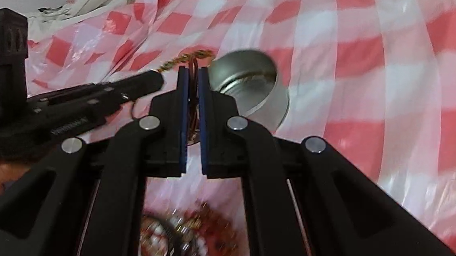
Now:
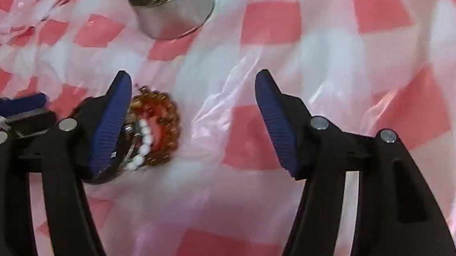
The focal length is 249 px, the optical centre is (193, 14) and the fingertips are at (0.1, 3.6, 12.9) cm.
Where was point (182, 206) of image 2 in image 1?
out of view
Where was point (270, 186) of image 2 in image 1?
out of view
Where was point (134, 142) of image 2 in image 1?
out of view
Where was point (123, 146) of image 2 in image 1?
out of view
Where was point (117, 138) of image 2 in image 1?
[172, 254]
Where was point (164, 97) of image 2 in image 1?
[226, 221]
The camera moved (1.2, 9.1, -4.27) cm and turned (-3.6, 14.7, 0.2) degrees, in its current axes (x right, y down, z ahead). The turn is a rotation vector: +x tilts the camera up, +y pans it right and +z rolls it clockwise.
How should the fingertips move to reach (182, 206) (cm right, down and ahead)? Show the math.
Match in image 1: out of view, so can't triangulate
Depth ≈ 11.9 cm
Right of the camera ≈ -0.7 cm
Down from the camera ≈ 11.8 cm
Offset = (right, down, depth) - fingertips = (-0.7, 11.8, 11.9) - (0.1, 3.6, 12.9) = (-0.8, 8.2, -1.0) cm
Is that point where the fingertips would close? no
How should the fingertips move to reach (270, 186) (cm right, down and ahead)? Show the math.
Match in image 1: out of view, so can't triangulate
Depth ≈ 12.3 cm
Right of the camera ≈ 4.8 cm
Down from the camera ≈ 10.7 cm
Offset = (right, down, depth) - fingertips = (4.8, 10.7, 12.3) - (0.1, 3.6, 12.9) = (4.7, 7.1, -0.6) cm
Is that point where the fingertips would close? no
